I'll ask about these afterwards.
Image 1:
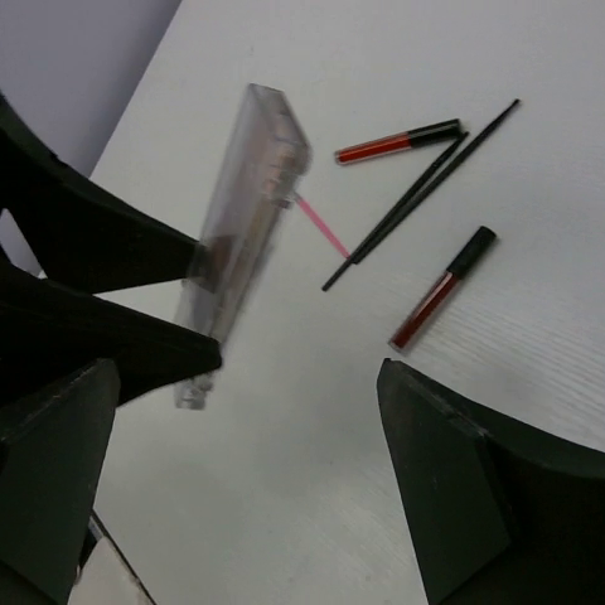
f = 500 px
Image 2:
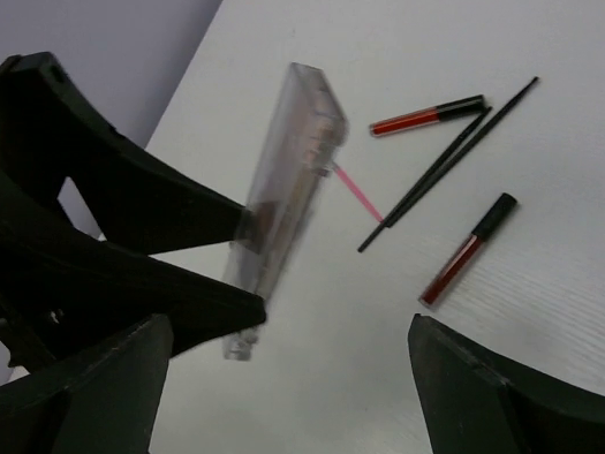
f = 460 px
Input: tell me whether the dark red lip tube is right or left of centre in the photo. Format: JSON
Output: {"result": "right"}
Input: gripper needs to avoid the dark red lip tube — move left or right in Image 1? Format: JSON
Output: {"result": "left"}
